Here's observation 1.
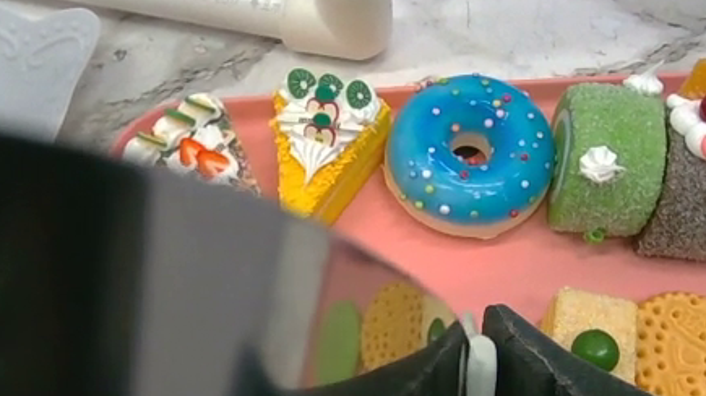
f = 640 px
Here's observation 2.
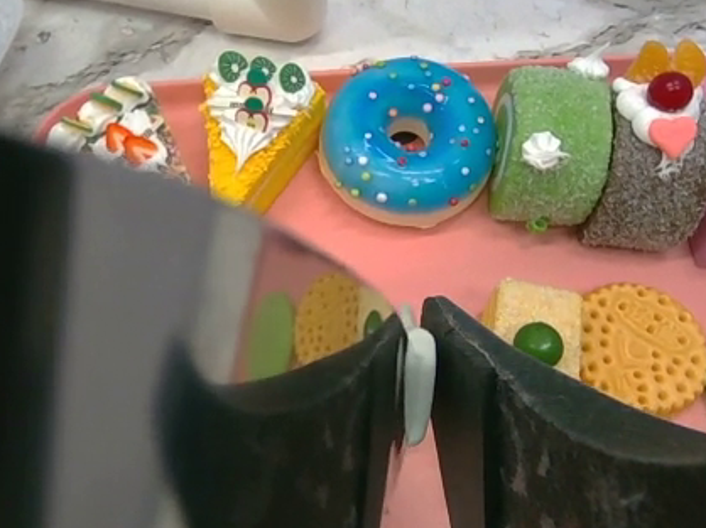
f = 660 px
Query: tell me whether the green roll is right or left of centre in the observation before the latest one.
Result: right
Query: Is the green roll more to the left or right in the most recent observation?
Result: right
